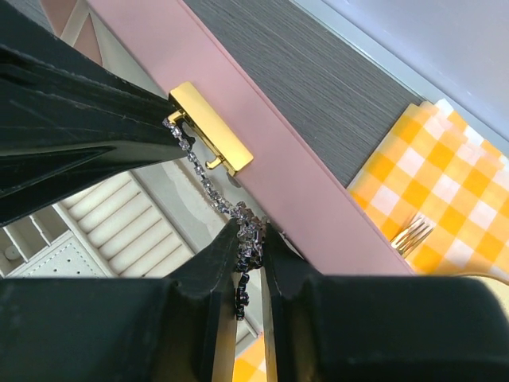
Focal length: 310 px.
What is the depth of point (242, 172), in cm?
9.7
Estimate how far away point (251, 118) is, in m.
0.101
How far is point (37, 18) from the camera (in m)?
0.340
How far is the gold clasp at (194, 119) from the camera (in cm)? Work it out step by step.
True span: about 3.3 cm
Edge pixels: (170, 90), (238, 171)
Span in pixels = sqrt((238 - 170)^2 + (171 - 90)^2) = 106 px
Distance = focal length * true span / span in pixels = 310 * 3.3 / 106 = 9.7 cm
